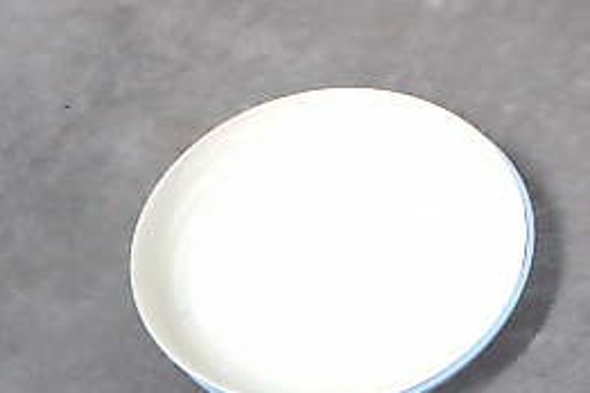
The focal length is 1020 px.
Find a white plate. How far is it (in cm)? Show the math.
Location: (335, 247)
Endpoints: (202, 383), (462, 122)
Size in the image = sqrt((462 - 202)^2 + (383 - 122)^2) = 368 px
Physical size ≈ 19.4 cm
Depth = focal length * physical size / size in the image = 1020 * 19.4 / 368 = 53.8 cm
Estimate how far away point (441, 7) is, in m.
0.644
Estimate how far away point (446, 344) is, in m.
0.487
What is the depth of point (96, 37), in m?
0.693
